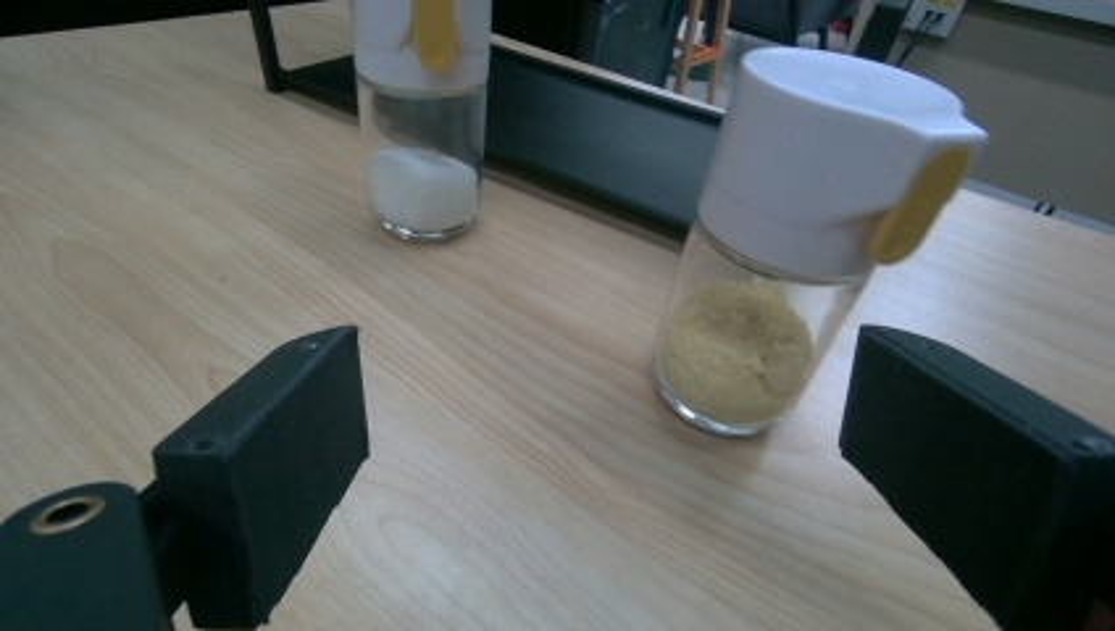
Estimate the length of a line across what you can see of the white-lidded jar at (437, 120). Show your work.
Real size ≈ 5.7 cm
Opposite edges: (361, 120), (485, 120)
Size in the image = 485 - 361 = 124 px
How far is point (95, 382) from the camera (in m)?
0.21
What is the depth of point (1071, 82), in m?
1.14
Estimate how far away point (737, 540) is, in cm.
18.9
